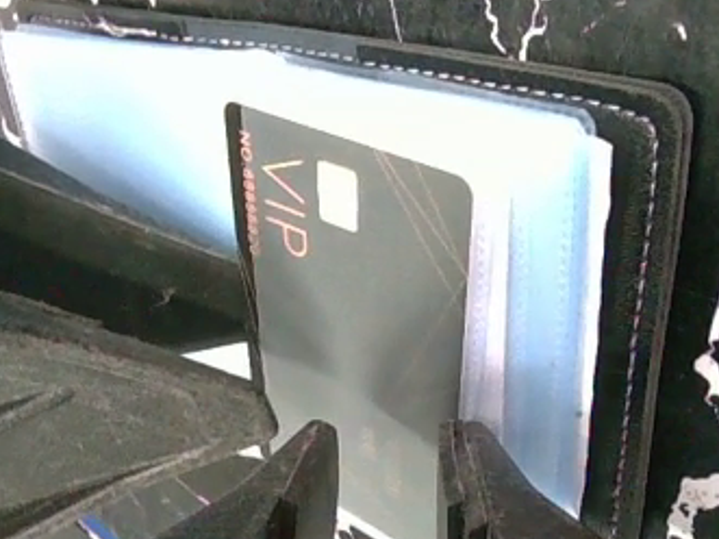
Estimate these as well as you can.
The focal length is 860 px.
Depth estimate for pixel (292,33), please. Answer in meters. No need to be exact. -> 0.16
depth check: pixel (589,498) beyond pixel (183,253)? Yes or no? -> no
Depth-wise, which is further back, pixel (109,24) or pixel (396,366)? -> pixel (109,24)
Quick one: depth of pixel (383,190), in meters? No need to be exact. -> 0.14
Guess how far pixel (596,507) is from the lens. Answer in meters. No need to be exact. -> 0.14
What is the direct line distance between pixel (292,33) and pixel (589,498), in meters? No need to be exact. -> 0.10
